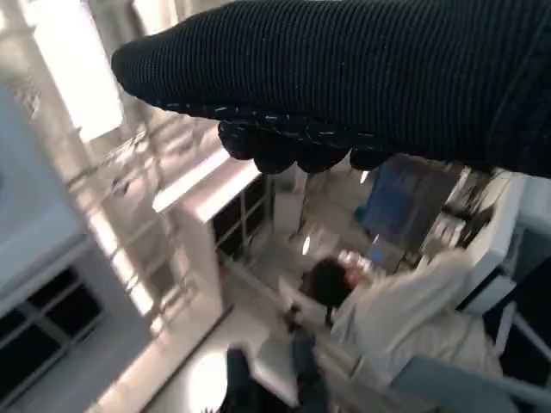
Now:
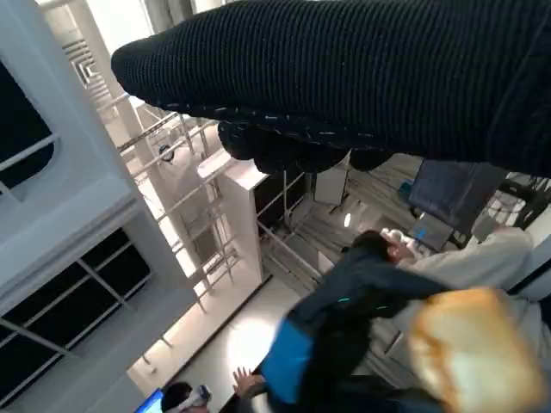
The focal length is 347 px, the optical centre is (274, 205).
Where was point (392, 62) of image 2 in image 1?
on the gripper
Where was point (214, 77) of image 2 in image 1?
on the gripper
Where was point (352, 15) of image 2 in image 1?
on the gripper
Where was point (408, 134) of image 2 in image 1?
on the gripper
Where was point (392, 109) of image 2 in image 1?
on the gripper
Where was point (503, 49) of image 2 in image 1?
on the gripper
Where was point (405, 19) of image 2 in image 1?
on the gripper
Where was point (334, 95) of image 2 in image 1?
on the gripper
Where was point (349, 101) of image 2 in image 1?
on the gripper
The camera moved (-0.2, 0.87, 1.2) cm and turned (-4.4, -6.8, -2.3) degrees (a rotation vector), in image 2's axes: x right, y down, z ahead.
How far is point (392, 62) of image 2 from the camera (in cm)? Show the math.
Match in image 1: it moves with the camera, so can't triangulate
Depth: about 6.0 cm
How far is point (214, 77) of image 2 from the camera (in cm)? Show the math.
Match in image 1: it moves with the camera, so can't triangulate
Depth: about 7.4 cm
